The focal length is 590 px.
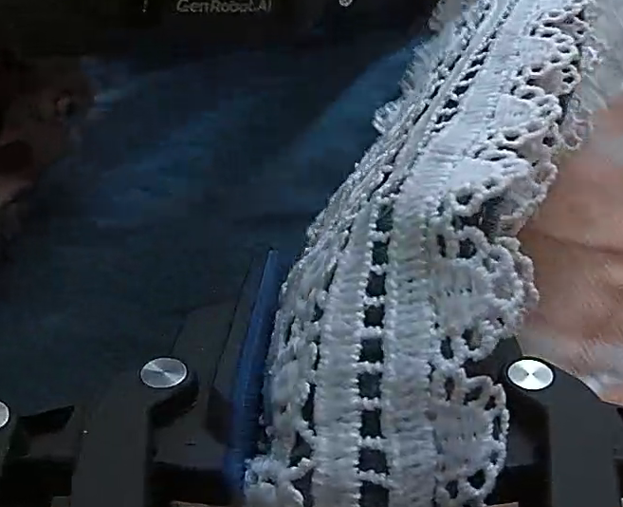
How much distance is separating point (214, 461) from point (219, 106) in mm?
138

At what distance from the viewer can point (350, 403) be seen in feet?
0.264

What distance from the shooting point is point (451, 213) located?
0.093 metres

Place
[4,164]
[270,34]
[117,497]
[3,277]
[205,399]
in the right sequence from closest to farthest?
[117,497], [205,399], [270,34], [4,164], [3,277]

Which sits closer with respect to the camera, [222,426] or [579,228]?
[222,426]

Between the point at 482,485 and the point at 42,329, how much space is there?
138 millimetres

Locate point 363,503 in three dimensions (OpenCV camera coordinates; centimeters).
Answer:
(0.7, 3.4, 7.4)

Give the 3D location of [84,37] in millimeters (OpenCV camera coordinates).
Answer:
(-49, -44, 112)

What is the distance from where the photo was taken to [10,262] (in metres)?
0.182

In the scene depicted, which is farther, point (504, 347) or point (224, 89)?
point (224, 89)

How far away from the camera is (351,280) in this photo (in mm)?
91

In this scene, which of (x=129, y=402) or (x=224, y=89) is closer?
(x=129, y=402)

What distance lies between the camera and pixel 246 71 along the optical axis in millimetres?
191

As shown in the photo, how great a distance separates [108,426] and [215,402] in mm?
16

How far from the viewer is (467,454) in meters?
0.073

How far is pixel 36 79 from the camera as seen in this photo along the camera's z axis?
147mm

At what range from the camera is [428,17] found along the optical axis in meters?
0.174

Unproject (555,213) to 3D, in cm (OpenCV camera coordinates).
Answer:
(5.9, -0.8, 13.3)

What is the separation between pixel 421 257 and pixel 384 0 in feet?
0.369

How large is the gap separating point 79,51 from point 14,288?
9.7 cm

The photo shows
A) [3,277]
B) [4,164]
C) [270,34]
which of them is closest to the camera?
[270,34]

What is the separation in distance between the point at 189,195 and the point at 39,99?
0.173 ft

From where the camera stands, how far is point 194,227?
0.163m
